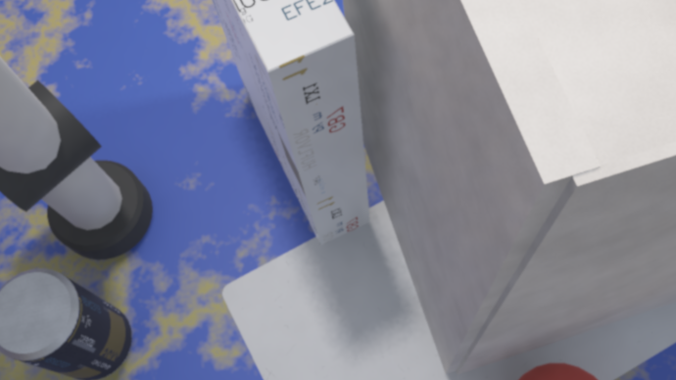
Q: Give the depth of the can located at x=58, y=326 relative to the camera.
A: 20.0 inches
Q: Along the viewing direction, how far away is the box located at x=295, y=72?
A: 15.0 inches
Q: Between pixel x=575, y=324 and pixel x=287, y=189, how much farther out is the latter?
A: 5.5 inches
